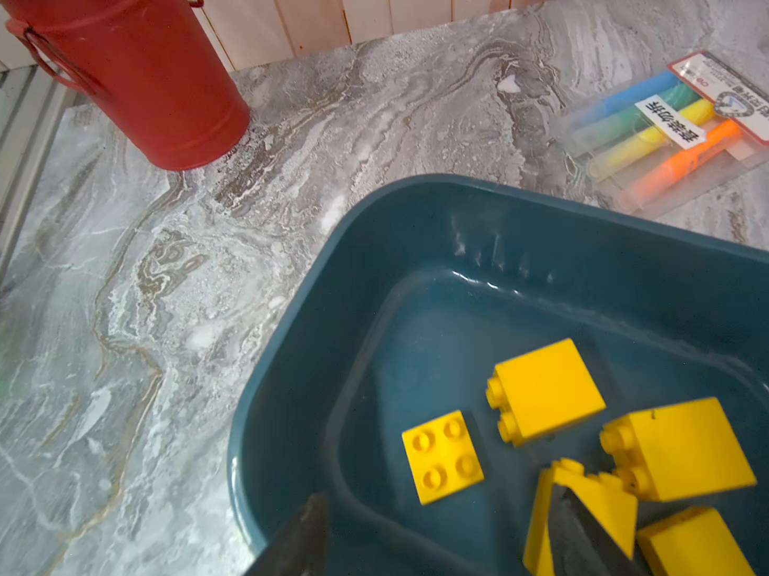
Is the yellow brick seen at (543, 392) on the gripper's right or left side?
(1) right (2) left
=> (1)
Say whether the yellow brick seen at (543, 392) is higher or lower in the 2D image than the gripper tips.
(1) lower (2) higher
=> (2)
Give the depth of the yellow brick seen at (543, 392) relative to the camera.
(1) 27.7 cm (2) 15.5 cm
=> (2)
